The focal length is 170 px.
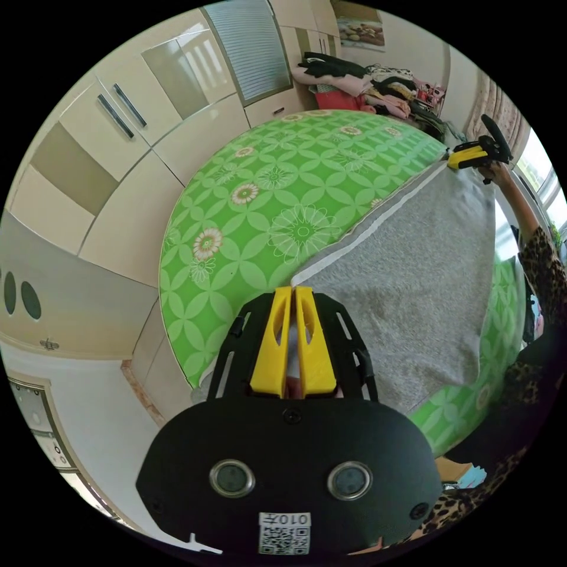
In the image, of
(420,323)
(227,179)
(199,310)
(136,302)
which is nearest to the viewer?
(420,323)

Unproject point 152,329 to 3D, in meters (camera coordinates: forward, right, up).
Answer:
(1.338, -1.350, -0.403)

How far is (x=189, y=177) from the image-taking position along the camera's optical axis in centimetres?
59.9

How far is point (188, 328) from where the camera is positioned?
11.88 inches

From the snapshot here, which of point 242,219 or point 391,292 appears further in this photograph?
point 242,219

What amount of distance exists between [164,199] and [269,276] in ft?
2.28

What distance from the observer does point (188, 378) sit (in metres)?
0.27

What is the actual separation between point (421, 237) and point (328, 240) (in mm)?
213

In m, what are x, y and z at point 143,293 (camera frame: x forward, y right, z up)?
(1.197, -1.314, -0.039)

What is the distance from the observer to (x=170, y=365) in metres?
1.22

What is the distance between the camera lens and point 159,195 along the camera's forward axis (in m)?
0.53

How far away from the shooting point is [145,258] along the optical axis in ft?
2.04

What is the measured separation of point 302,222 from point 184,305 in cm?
30.2

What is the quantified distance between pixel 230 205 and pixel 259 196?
7.7cm

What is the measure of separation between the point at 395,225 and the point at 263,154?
1.434 feet

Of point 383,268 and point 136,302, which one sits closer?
point 383,268

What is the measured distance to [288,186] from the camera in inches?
14.06

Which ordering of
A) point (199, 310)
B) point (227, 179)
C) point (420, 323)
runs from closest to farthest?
point (420, 323), point (199, 310), point (227, 179)

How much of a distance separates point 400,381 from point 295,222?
35.7cm

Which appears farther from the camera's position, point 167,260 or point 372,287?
point 167,260

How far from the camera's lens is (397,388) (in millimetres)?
208

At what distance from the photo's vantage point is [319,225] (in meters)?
0.32

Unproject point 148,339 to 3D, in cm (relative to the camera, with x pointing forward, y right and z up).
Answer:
(132.6, -142.3, -52.2)
